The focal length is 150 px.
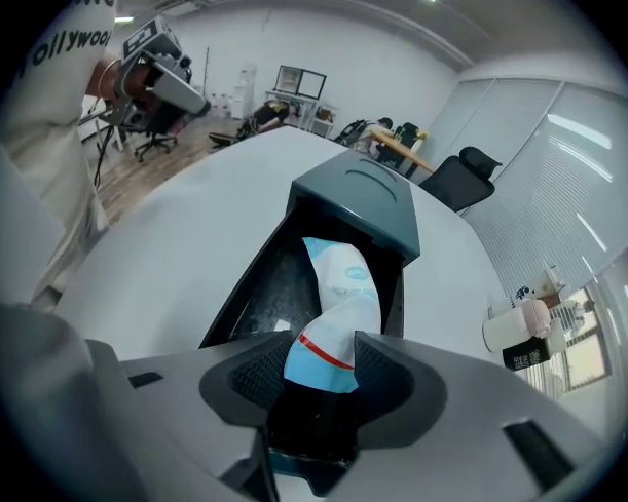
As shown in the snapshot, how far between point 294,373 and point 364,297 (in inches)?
3.10

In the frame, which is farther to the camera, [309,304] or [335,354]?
[309,304]

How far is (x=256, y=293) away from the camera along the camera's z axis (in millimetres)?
137

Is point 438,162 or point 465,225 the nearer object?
point 465,225

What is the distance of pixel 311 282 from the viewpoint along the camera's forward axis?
0.159 meters

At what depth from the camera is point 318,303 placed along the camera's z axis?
0.485ft

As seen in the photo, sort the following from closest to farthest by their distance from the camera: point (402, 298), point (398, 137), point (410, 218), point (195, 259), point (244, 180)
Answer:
point (402, 298), point (195, 259), point (410, 218), point (244, 180), point (398, 137)

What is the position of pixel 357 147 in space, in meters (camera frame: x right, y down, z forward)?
(0.675, -1.680, 2.189)

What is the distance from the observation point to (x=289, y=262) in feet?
0.544

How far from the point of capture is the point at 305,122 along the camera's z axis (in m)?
2.601

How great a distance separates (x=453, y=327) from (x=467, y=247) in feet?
1.217

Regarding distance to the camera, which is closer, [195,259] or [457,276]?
[195,259]

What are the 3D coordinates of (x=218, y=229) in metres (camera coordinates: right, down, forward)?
(-0.117, -0.027, 0.174)

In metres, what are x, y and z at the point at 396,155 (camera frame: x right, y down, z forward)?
(1.187, -1.419, 1.910)

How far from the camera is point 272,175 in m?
0.274

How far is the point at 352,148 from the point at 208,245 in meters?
2.758

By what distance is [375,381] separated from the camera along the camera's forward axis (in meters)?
0.072

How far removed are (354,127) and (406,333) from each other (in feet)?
9.406

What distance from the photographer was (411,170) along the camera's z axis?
1584mm

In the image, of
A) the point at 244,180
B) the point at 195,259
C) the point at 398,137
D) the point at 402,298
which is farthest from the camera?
the point at 398,137

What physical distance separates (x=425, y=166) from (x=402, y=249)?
1.789m

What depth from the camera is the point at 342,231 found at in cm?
15.8

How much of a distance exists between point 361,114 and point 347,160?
11.685 ft
